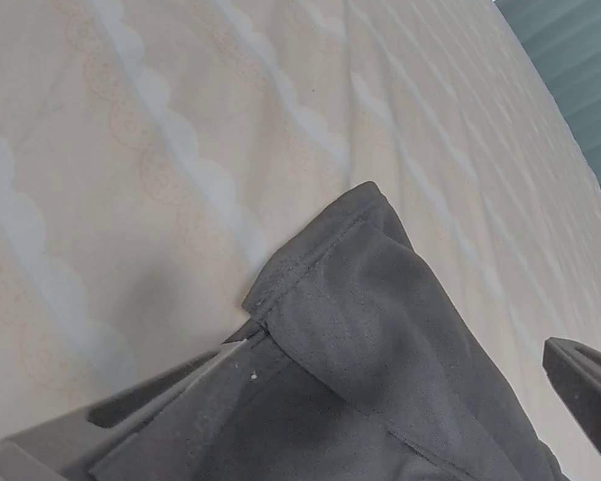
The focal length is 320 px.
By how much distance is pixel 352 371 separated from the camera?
0.136 metres

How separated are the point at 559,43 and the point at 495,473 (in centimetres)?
153.6

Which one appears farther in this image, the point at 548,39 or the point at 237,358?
the point at 548,39

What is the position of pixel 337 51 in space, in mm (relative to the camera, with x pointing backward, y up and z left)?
(-220, 145, -22)

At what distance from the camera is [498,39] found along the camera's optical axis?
58.0cm

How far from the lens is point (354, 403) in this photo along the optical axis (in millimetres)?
135

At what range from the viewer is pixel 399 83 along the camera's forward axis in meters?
0.259

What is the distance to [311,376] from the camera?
0.133 m

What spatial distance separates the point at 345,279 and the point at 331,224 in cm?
2.8

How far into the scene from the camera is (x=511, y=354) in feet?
0.789

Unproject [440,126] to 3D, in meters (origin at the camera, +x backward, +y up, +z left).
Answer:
(-0.279, 0.112, -0.135)

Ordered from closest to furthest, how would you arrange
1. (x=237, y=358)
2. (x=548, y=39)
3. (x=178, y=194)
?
(x=237, y=358) < (x=178, y=194) < (x=548, y=39)

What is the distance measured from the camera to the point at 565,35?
83.8 cm

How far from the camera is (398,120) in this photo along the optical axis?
0.242 meters

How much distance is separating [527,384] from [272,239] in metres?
0.274

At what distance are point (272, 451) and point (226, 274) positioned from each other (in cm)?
7.4

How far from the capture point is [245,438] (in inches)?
4.57

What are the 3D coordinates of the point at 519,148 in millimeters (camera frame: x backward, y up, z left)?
(-398, 136, -331)

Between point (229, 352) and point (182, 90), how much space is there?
5.00 inches

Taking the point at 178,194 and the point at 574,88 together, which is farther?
the point at 574,88

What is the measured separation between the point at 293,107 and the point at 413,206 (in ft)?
0.363

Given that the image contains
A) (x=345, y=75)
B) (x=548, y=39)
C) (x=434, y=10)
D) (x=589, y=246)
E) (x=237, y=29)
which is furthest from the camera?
(x=548, y=39)

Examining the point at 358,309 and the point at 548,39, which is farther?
the point at 548,39
